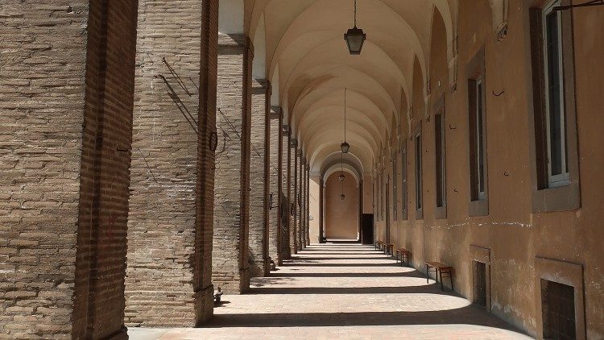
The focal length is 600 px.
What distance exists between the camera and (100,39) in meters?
5.30

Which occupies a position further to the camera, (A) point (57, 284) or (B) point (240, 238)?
(B) point (240, 238)

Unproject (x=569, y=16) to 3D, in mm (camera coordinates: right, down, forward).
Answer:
(2673, -1532, 5973)

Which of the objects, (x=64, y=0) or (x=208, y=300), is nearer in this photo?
(x=64, y=0)

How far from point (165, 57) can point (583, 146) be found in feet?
18.6

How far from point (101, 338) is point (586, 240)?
14.9 ft

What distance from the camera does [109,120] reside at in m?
5.39

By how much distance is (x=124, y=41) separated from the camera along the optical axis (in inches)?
230

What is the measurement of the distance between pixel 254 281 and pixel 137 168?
259 inches

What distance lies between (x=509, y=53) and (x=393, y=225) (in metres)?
17.3

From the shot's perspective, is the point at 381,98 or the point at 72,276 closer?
the point at 72,276

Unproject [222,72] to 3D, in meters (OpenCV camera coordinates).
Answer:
(-1.58, -1.95, 11.95)

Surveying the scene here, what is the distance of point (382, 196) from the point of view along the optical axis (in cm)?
3114

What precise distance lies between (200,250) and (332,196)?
44.2 meters

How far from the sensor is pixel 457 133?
37.7 feet

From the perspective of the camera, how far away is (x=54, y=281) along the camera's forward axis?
15.5ft

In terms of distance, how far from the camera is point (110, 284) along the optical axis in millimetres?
5562

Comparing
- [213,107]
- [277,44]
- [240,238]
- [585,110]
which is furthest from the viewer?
[277,44]

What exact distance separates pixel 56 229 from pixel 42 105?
1.03 metres

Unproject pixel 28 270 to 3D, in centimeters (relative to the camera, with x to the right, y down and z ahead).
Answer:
(-217, 80, 475)

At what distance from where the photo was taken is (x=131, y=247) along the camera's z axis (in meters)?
8.22

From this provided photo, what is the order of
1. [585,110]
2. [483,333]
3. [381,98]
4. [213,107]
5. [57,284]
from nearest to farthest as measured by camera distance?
[57,284], [585,110], [483,333], [213,107], [381,98]

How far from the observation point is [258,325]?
26.5ft
